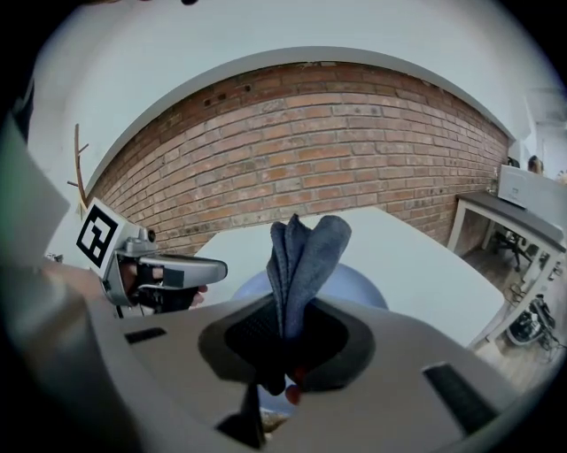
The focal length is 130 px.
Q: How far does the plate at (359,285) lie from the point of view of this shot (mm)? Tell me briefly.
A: About 205 millimeters from the camera.
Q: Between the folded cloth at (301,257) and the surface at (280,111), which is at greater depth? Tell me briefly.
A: The surface at (280,111), by depth.
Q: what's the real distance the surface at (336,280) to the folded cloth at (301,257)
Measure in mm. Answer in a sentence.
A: That's roughly 177 millimeters.
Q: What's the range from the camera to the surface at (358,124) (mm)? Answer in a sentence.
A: Its depth is about 455 millimeters.
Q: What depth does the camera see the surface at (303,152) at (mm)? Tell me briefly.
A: Somewhere near 514 millimeters.
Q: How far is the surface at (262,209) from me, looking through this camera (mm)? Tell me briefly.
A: Looks like 611 millimeters.
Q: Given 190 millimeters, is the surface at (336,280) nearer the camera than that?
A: No.
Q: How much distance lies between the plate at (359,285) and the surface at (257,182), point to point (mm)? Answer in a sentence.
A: It's about 530 millimeters.
